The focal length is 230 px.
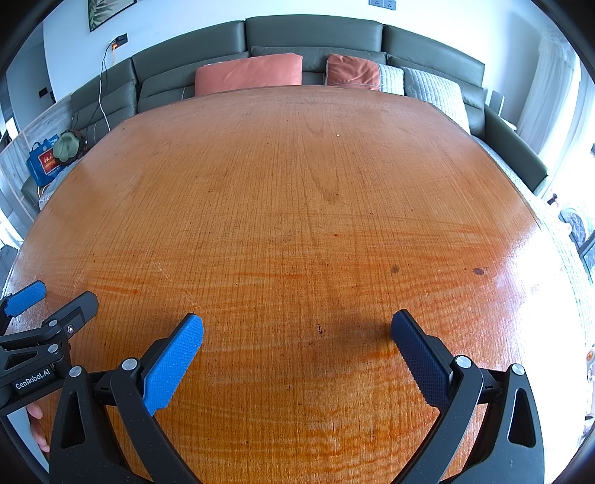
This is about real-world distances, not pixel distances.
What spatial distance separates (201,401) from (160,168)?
0.23m

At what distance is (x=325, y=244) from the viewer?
0.463 ft

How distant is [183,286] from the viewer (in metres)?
0.12

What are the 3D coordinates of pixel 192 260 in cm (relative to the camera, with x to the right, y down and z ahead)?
(-6.7, 0.7, 13.3)

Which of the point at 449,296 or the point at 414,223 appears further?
the point at 414,223

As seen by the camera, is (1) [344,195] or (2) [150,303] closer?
(2) [150,303]

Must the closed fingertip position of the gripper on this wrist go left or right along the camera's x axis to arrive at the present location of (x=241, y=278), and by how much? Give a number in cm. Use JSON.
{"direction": "left", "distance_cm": 3.3}

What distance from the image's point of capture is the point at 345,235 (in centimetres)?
14.5

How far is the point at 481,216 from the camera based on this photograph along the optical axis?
0.16 m

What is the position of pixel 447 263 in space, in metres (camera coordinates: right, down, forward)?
(0.101, 0.009, 0.130)

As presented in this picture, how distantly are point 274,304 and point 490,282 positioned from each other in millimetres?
151

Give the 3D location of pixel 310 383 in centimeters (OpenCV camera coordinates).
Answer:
(0.6, 6.0, 9.0)

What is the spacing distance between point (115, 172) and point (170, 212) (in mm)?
167

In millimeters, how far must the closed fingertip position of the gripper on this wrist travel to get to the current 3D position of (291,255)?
34

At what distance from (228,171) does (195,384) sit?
0.18m

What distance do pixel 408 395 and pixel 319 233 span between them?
10.9cm

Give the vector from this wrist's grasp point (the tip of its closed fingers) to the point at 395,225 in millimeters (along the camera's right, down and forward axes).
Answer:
(69, -54, 22)

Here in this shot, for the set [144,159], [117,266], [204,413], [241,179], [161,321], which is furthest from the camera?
[144,159]

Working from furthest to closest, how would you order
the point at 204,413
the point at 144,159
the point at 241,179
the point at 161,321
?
the point at 144,159 > the point at 241,179 > the point at 161,321 > the point at 204,413

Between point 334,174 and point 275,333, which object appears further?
point 334,174

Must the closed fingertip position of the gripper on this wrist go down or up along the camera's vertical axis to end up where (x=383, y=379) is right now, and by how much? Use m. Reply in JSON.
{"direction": "down", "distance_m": 0.024}

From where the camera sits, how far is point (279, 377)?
3.61 inches

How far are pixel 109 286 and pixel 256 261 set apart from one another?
0.367 ft

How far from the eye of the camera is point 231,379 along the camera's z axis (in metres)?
0.09

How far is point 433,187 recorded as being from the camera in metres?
0.18

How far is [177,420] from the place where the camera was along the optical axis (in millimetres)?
75

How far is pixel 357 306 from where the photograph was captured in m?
0.11
